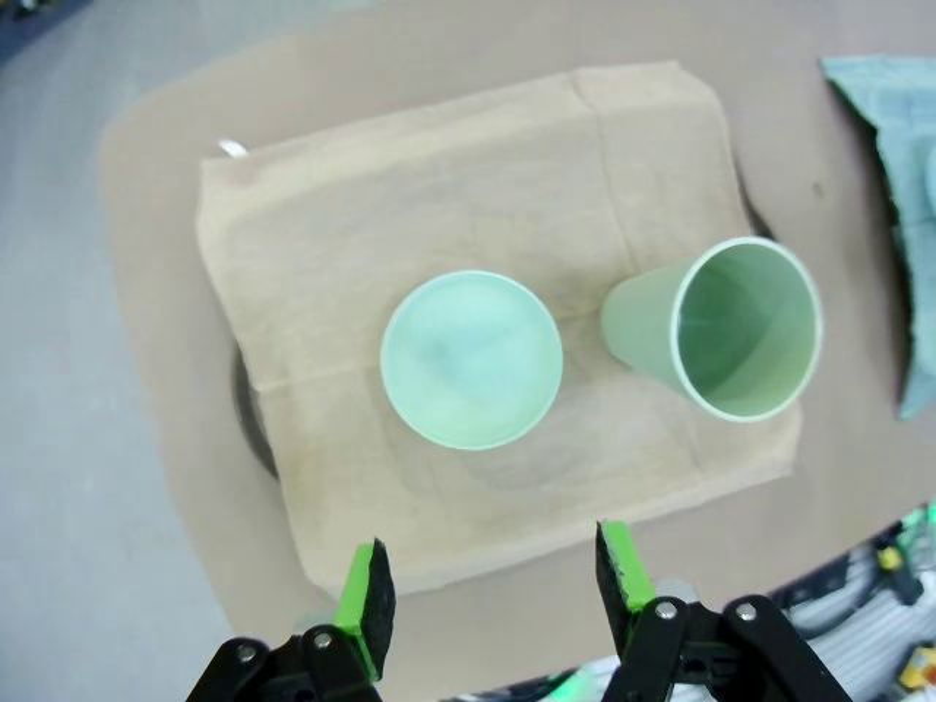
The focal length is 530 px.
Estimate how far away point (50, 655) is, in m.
1.052
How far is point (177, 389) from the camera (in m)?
0.387
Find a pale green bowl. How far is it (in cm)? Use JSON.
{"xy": [473, 344], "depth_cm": 38.0}
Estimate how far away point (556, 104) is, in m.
0.393
